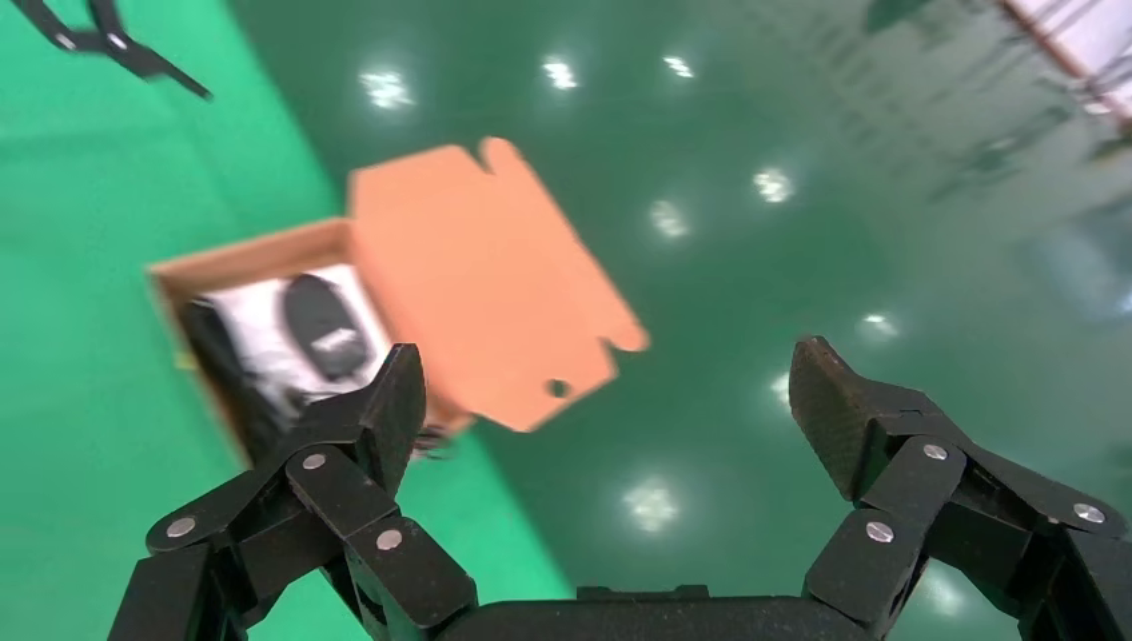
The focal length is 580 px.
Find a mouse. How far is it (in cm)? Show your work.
Position in the image: (319, 323)
Endpoints: (296, 343), (349, 309)
Apparent span = √((349 − 296)² + (343 − 309)²) = 63 px
Real span ≈ 5.9 cm
Depth = focal length × real span ÷ apparent span = 580 × 5.9 ÷ 63 = 54.3 cm
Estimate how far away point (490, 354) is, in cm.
56.6
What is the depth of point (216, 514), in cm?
8.8
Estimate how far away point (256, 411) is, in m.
0.50
